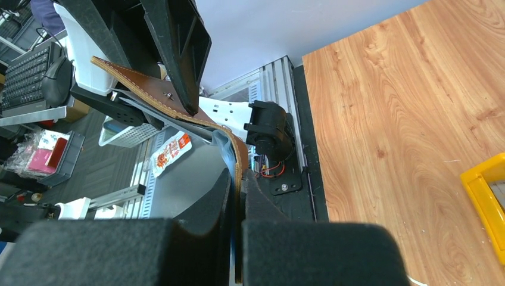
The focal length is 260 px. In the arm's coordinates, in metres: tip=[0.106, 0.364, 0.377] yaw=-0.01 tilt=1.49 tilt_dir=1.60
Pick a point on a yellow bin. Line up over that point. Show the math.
Yellow bin: at (486, 174)
Where the gripper would land: (239, 175)
Error right in the image: about 0.206 m
Error up in the image: about 0.092 m
Image right, in the arm's axes = (cos(yaw), sin(yaw)) = (cos(-0.01), sin(-0.01)) = (1.000, -0.010)
Image up, in the arm's axes = (-sin(yaw), cos(yaw)) = (0.010, 1.000)
Move = error right * image right + error up * image up = 0.206 * (1.000, -0.010) + 0.092 * (0.010, 1.000) = (0.207, 0.090) m
New position = tip + move = (0.106, 0.364) + (0.207, 0.090) = (0.313, 0.454) m
Length of the move = sqrt(0.207^2 + 0.090^2) = 0.226 m
Lined up before moving (within 0.02 m)? 0.226 >= 0.02, so no
